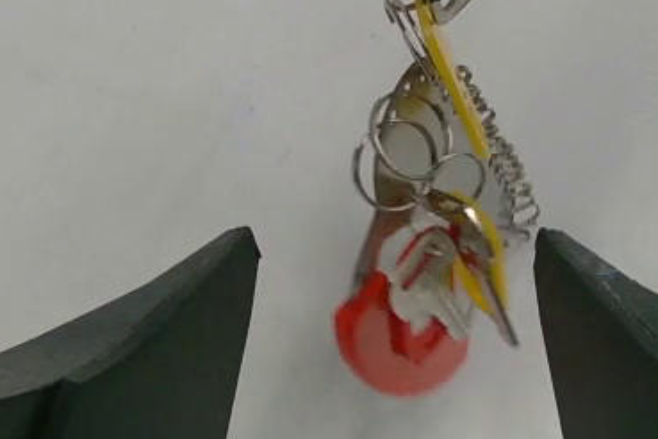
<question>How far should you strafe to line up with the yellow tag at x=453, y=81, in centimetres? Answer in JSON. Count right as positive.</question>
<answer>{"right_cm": 1.7}</answer>
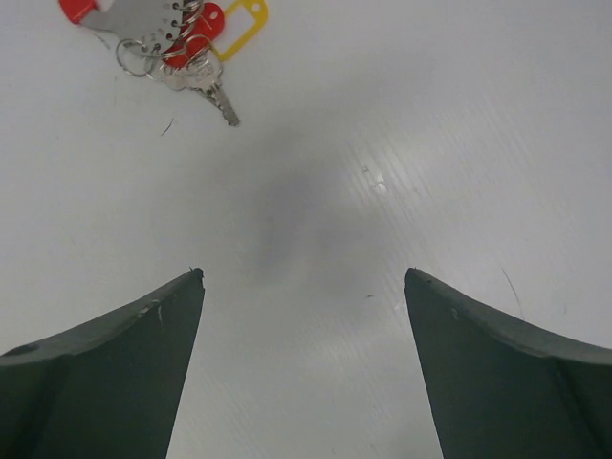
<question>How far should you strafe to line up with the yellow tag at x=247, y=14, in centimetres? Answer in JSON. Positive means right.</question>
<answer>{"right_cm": -3.6}</answer>
